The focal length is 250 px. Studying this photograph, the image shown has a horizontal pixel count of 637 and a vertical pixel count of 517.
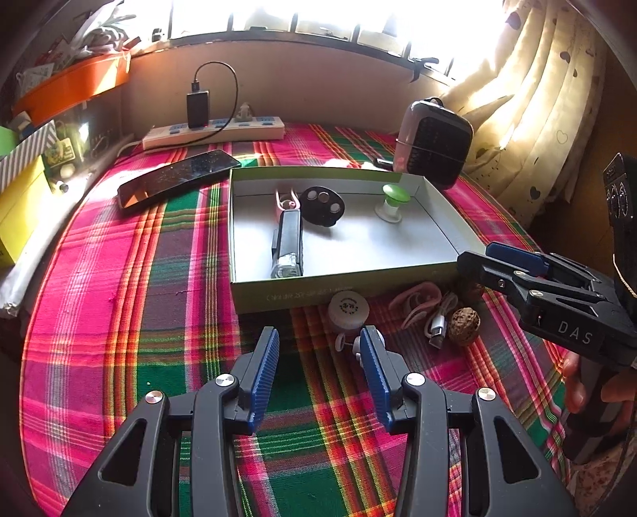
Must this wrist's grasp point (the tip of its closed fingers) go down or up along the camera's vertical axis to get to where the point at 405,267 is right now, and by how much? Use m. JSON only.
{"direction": "up", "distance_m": 0.037}

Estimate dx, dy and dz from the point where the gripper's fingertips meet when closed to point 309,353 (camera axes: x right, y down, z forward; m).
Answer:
(-0.005, 0.019, 0.021)

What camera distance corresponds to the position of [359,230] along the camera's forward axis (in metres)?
0.24

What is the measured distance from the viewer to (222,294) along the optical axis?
16.8cm

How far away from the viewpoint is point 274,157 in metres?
0.32

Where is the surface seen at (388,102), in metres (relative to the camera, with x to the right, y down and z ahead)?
(0.172, -0.411, 0.480)

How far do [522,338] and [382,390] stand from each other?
0.23 meters

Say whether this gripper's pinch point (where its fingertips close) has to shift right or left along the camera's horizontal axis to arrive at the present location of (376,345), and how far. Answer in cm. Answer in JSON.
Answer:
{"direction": "right", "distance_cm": 2.5}

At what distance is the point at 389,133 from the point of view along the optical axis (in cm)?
54.4

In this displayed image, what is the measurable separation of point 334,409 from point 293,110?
562mm

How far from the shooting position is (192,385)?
0.12 m

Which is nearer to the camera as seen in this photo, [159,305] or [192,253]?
[159,305]

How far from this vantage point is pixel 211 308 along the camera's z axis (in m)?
0.16

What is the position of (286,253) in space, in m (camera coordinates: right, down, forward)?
(-0.021, -0.011, 0.165)

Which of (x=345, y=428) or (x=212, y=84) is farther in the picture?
(x=212, y=84)

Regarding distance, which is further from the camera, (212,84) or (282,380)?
(212,84)

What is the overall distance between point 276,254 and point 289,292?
32 millimetres

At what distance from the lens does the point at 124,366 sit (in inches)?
4.56

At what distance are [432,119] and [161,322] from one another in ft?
1.25

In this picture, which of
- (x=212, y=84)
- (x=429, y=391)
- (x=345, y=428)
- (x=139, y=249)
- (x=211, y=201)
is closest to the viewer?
(x=429, y=391)

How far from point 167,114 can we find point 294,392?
59.2 cm

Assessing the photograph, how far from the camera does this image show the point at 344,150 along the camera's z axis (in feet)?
1.28

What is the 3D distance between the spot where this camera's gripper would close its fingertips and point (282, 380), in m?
0.04

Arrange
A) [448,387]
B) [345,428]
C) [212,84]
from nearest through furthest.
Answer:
[345,428], [448,387], [212,84]

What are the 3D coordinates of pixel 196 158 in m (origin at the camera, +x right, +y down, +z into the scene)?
(-0.165, -0.152, 0.277)

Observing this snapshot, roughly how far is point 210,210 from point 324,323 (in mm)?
160

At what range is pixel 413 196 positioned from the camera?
30.6 cm
